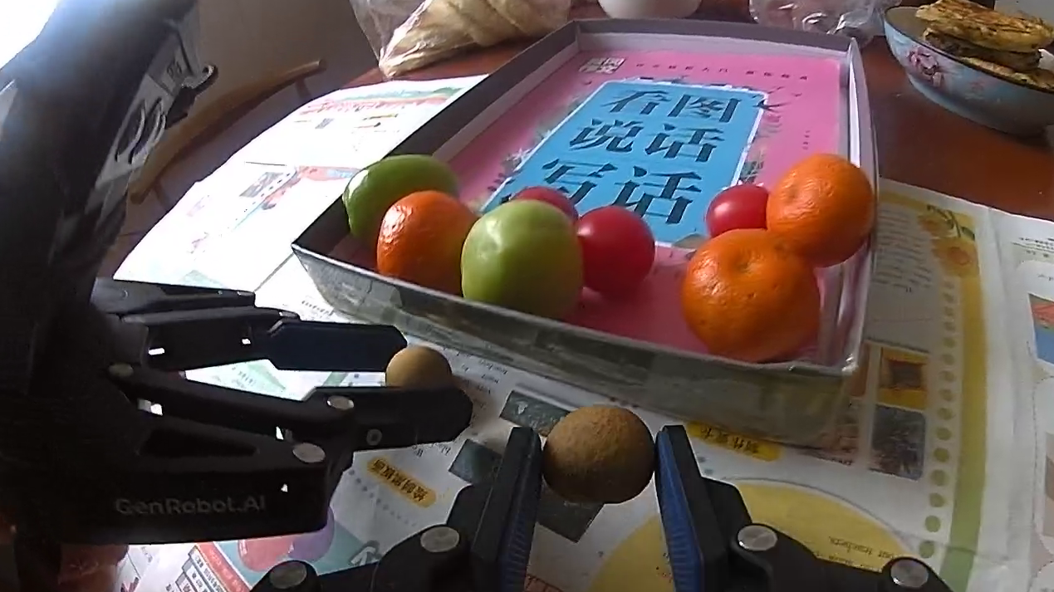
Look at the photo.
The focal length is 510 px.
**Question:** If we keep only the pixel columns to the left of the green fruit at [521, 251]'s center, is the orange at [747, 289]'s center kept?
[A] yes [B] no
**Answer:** B

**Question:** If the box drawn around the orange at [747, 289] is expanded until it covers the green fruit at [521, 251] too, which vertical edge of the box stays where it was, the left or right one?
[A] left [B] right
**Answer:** B

